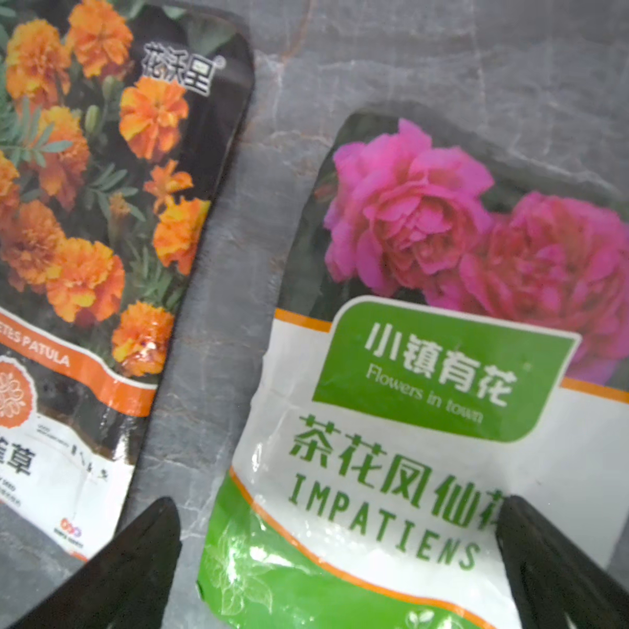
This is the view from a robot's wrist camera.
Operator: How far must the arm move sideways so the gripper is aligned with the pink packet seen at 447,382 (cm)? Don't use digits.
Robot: Three centimetres right.
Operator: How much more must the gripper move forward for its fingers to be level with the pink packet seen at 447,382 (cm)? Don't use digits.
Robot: One centimetre.
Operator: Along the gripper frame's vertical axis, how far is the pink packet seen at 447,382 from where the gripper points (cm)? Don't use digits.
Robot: Three centimetres up.
